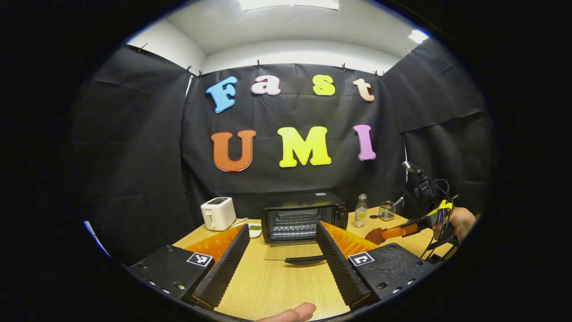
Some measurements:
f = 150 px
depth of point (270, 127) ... 0.879 metres
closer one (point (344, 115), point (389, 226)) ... Point (389, 226)
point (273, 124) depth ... 0.882 metres
